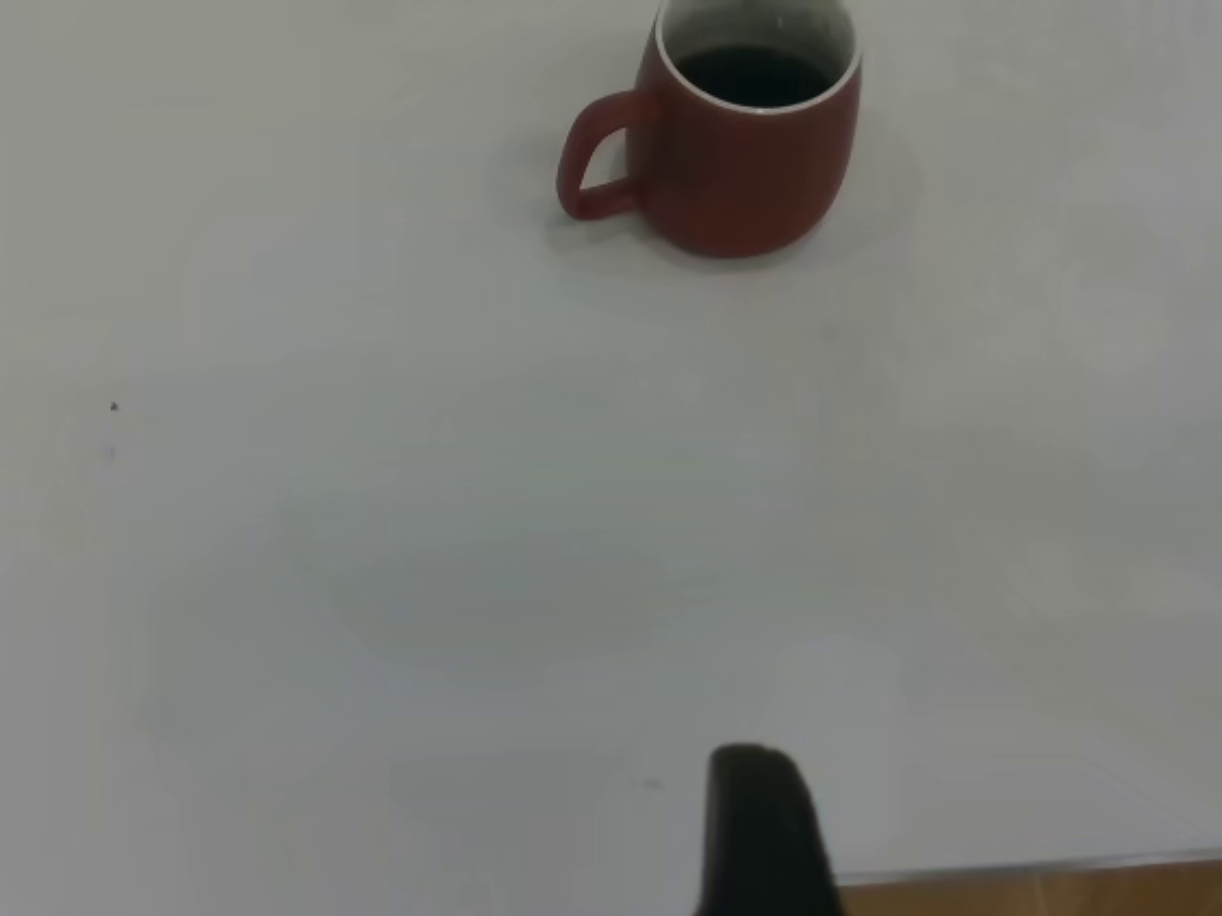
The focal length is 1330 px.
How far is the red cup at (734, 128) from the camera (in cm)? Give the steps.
True size ~ 11.2 cm
Edges: (574, 128), (854, 128)
Size in the image = 854 - 574 = 280 px
Depth = focal length * true size / size in the image = 1330 * 11.2 / 280 = 53.2 cm
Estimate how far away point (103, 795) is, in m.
0.488
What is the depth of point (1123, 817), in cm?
48.2
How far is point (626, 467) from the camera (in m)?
0.545
